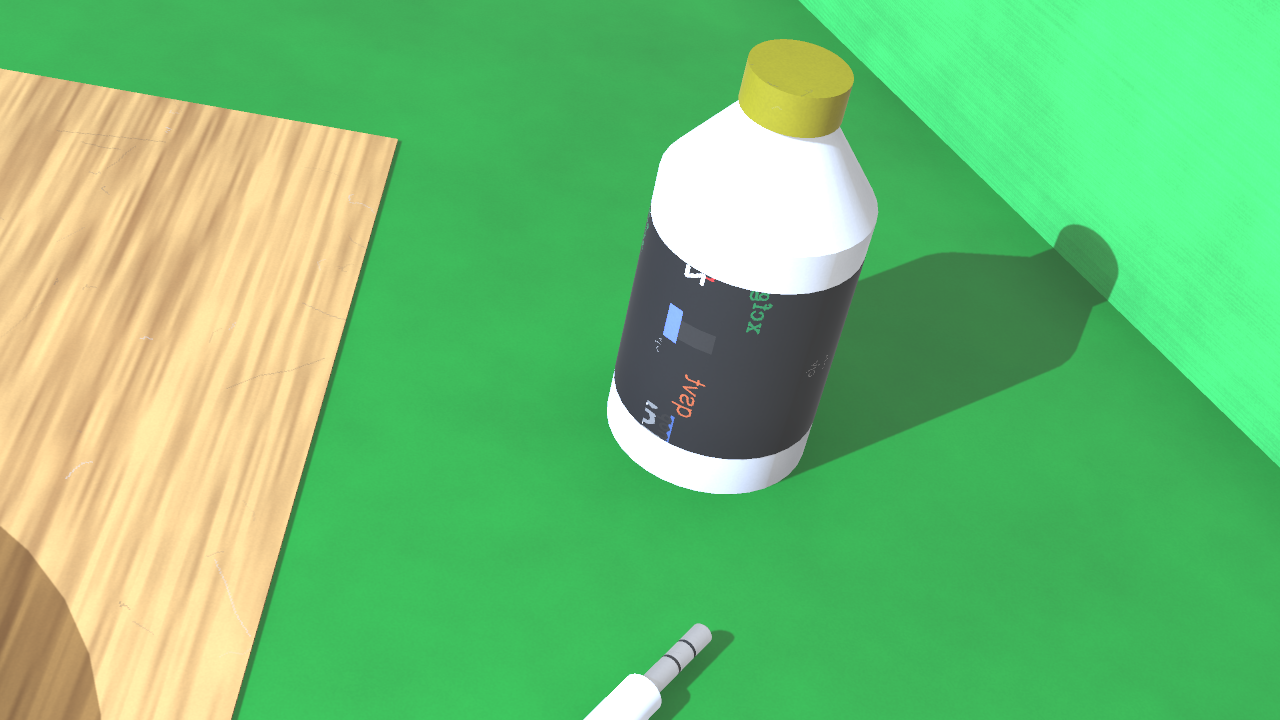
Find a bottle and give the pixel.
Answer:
[744,279]

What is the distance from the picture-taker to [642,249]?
1.787 ft

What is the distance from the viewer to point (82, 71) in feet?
2.233

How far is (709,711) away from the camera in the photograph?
19.74 inches

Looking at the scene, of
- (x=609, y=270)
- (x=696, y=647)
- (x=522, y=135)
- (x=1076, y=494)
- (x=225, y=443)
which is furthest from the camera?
(x=522, y=135)

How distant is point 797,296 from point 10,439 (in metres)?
0.231

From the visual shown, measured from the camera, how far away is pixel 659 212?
1.728ft

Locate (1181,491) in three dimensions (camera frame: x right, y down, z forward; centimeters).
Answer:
(17.9, 4.4, 60.7)

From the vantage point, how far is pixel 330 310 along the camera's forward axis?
23.59 inches

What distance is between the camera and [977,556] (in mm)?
566

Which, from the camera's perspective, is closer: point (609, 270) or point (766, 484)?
point (766, 484)

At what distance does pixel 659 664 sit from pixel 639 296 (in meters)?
0.113

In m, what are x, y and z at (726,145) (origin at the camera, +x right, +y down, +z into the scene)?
(0.024, -0.060, 0.512)

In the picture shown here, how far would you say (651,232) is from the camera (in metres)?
0.534

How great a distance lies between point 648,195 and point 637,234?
0.085 ft

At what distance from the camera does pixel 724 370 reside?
0.535 metres

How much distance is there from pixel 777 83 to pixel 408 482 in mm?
162
